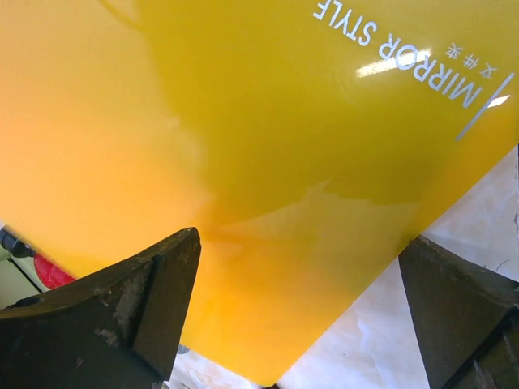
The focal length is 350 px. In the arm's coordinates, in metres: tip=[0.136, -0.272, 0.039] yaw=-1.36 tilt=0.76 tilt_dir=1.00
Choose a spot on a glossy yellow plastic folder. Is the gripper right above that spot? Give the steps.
Glossy yellow plastic folder: at (286, 125)
Where the gripper would land: (296, 240)
Offset right in the image ≈ 0.001 m
Offset up in the image ≈ 0.050 m
Image right, in the arm's axes = (cos(yaw), sin(yaw)) = (cos(-1.36), sin(-1.36)) = (0.209, -0.978)
Image up, in the arm's axes = (-sin(yaw), cos(yaw)) = (0.978, 0.209)
Move = offset right × image right + offset up × image up = 0.001 × (0.209, -0.978) + 0.050 × (0.978, 0.209) = (0.049, 0.009) m
Goal = tip + move = (0.136, -0.272) + (0.049, 0.009) = (0.185, -0.263) m
Length of the move = √(0.049² + 0.009²) = 0.050 m
Lined up (within 0.02 m)? 0.050 ≥ 0.02, so no
